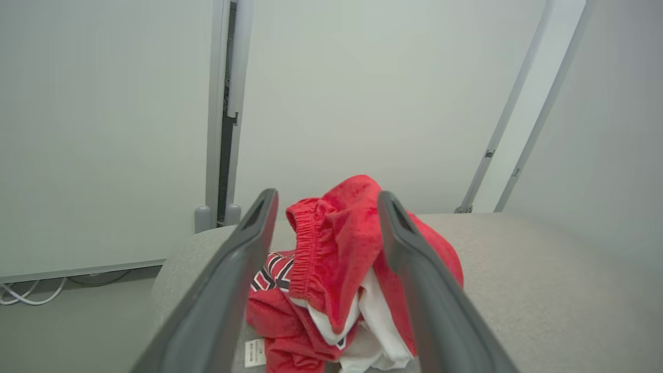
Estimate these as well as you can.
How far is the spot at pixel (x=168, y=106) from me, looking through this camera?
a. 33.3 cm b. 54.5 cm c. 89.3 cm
b

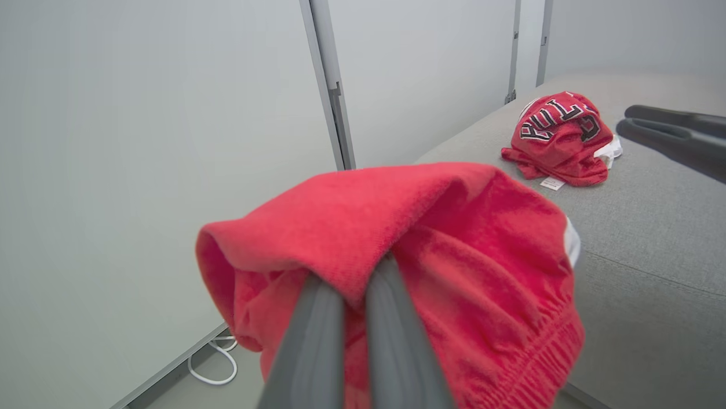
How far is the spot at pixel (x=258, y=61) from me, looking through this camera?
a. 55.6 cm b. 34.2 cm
a

